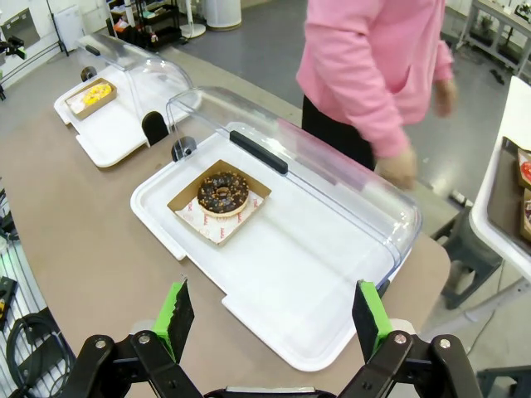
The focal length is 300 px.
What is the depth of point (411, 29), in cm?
43.7
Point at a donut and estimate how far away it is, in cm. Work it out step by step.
Position in the image: (224, 191)
Edge pixels: (197, 194), (248, 194)
Size in pixels = 248 − 197 = 51 px
Actual size ≈ 9.3 cm
Distance from the camera = focal length × actual size / size in pixels = 300 × 9.3 / 51 = 54.7 cm
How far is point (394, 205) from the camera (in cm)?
34.3
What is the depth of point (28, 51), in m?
2.365
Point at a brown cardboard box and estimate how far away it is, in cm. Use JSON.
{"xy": [185, 196], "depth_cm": 53.8}
